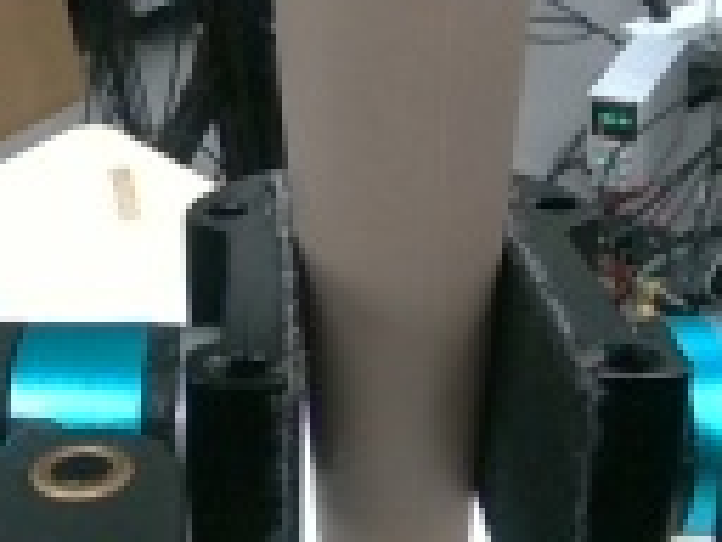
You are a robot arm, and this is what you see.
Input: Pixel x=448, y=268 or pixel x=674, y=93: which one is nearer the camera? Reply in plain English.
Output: The nearer one is pixel x=448, y=268.
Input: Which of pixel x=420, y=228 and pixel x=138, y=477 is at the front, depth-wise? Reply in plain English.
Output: Pixel x=138, y=477 is closest.
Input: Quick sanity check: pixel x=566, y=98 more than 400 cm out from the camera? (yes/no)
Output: No.
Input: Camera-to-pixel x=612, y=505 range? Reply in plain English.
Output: Close to 8.2 cm.
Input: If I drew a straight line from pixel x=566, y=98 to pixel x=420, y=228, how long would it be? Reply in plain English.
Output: Just about 201.7 cm.
